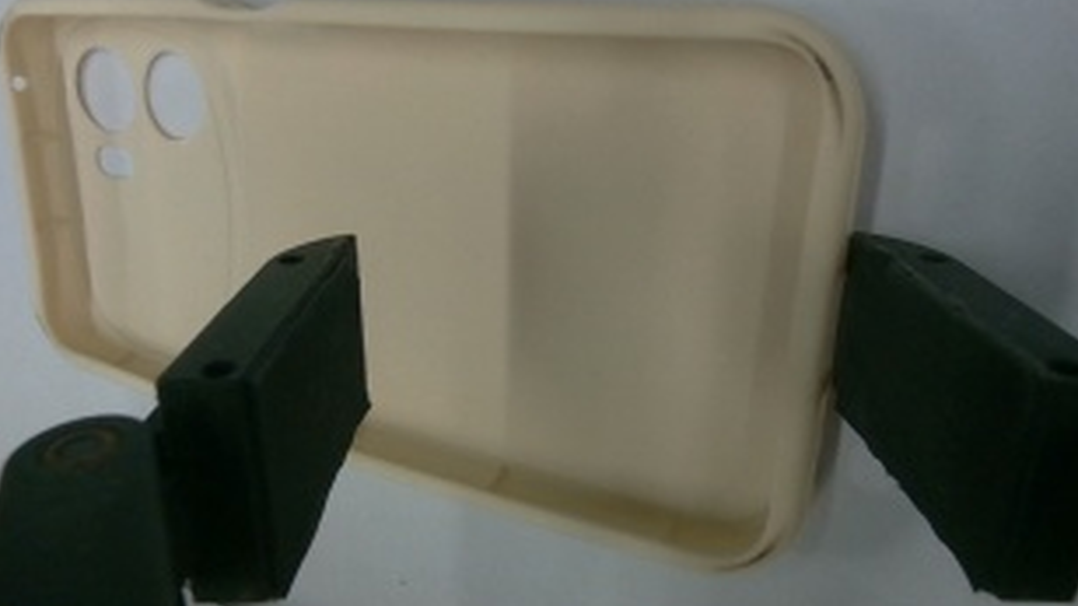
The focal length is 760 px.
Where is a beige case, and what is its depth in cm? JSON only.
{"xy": [579, 159], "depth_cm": 11.7}
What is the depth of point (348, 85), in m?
0.133
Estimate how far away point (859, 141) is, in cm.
9.9
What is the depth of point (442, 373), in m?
0.137
